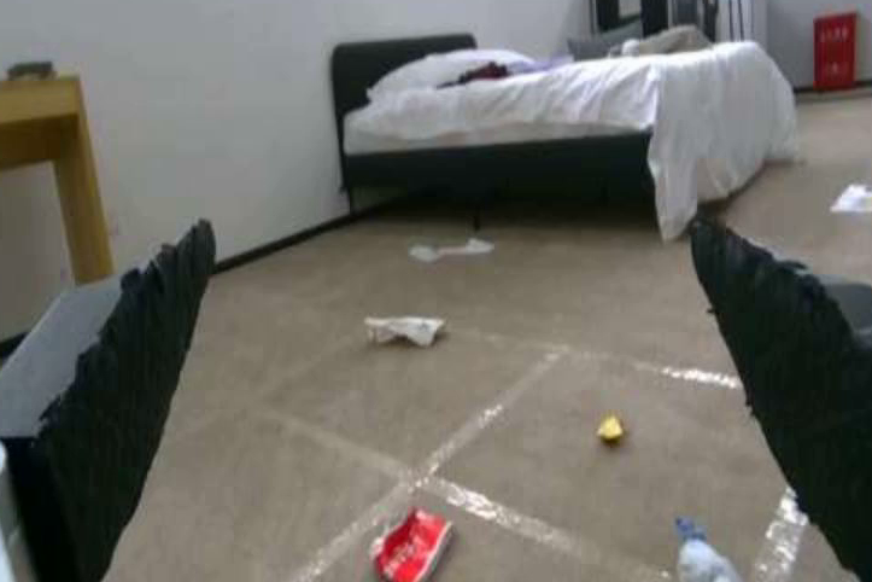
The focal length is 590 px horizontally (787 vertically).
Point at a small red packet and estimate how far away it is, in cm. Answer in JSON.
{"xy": [405, 554], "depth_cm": 94.0}
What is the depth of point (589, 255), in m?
2.27
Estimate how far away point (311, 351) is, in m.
1.87
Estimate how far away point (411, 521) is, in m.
1.00
